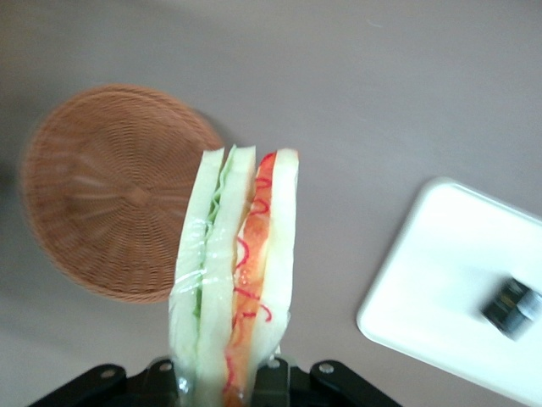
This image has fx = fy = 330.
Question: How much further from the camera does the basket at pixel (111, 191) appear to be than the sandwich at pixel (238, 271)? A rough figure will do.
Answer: by 0.36 meters

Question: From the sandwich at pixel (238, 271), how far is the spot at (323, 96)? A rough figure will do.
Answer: Roughly 0.39 meters in a straight line.

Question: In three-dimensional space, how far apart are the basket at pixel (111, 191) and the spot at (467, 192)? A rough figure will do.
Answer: It's about 0.51 meters.

